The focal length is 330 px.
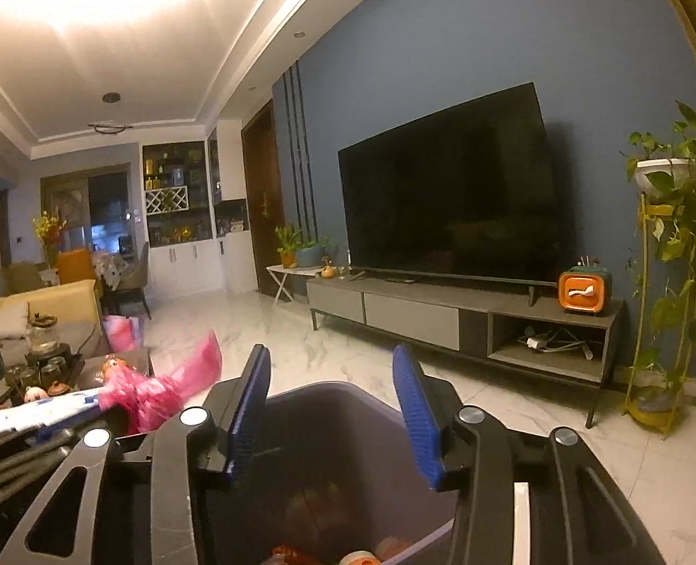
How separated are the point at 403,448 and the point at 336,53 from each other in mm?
2757

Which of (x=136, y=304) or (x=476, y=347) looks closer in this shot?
(x=476, y=347)

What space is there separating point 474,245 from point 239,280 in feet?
11.95

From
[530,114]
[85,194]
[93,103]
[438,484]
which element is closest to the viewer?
[438,484]

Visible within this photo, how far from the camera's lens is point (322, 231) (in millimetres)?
2864

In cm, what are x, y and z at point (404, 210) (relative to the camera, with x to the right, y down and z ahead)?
(31.6, -39.4, 179.3)

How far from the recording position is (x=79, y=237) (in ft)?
11.91

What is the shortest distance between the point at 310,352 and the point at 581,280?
156.2cm

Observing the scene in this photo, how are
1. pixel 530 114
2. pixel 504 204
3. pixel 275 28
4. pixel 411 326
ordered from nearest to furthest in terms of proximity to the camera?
pixel 530 114 → pixel 504 204 → pixel 411 326 → pixel 275 28

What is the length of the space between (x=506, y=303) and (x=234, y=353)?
169.3 centimetres

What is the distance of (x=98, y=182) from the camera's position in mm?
3701

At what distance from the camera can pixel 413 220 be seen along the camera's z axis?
1.76 metres

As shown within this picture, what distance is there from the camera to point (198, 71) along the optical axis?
279.9 cm

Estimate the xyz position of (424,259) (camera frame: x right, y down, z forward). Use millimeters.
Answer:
(412, -121, 1748)

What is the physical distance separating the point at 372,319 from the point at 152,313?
2.98 metres

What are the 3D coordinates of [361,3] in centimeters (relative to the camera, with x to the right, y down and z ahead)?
(13.5, -205.9, 181.9)

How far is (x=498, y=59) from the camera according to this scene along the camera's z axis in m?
1.22

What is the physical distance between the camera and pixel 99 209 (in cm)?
376.6

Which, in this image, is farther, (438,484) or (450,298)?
(450,298)

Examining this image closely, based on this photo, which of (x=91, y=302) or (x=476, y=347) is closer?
(x=476, y=347)

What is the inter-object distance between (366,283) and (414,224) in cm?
47.5

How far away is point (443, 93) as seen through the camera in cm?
154.7

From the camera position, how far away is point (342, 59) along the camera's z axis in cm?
216.0
